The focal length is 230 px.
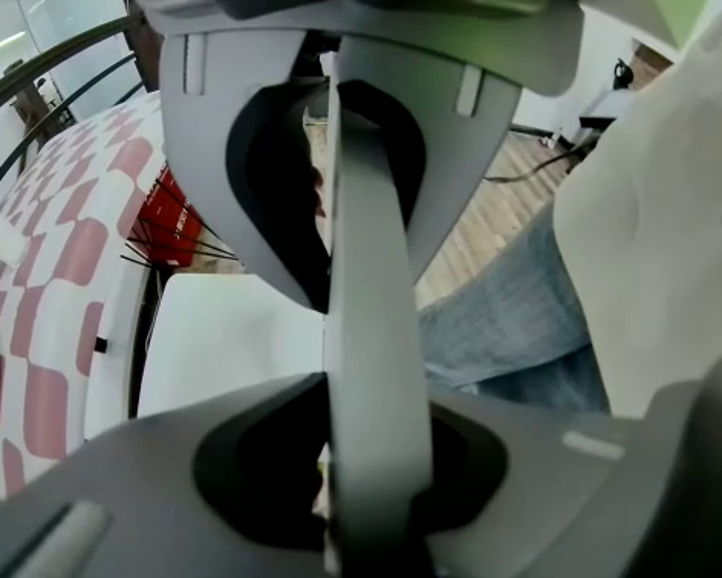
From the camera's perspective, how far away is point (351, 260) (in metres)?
0.063

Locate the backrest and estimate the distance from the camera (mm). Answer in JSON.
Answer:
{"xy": [375, 314], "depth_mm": 60}

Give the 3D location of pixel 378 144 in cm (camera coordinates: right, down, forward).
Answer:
(0.8, -6.0, 8.5)

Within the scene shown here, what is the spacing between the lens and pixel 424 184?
5.9 cm

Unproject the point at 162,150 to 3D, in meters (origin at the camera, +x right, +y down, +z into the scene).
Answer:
(-0.327, -0.223, 0.260)

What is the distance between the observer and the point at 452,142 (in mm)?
49

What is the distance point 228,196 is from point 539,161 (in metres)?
2.414

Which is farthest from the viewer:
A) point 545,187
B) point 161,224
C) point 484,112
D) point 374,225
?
point 545,187

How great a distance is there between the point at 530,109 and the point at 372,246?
2.767 metres

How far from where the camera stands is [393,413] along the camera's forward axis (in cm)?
5.0

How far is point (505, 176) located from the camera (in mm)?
1378

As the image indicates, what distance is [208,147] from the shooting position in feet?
0.149

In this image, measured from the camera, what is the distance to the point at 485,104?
42 millimetres

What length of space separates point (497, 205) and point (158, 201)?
1.716 metres

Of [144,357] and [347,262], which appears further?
[144,357]

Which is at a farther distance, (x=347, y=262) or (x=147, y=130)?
(x=147, y=130)

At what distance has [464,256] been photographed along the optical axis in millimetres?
1068

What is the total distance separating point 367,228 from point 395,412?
0.050 meters
